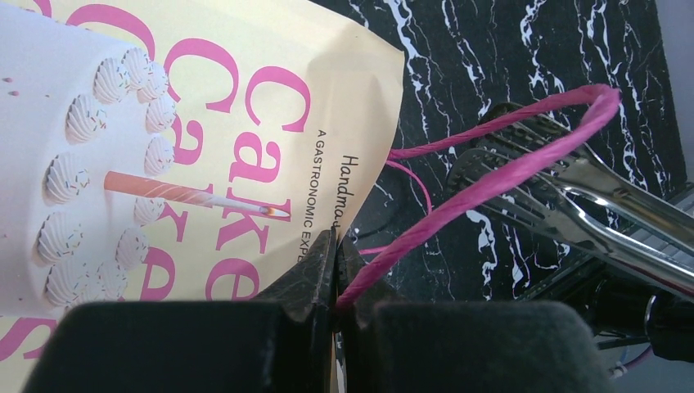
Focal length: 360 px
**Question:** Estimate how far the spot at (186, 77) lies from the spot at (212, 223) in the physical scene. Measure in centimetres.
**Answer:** 6.3 cm.

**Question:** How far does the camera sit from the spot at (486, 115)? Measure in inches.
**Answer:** 13.4 in.

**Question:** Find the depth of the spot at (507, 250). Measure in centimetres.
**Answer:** 36.8 cm.

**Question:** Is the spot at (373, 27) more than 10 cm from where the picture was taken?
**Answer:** Yes.

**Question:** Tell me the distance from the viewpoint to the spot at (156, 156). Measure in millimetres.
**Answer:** 141 mm.

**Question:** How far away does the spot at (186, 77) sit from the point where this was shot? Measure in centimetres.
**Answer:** 14.9 cm.

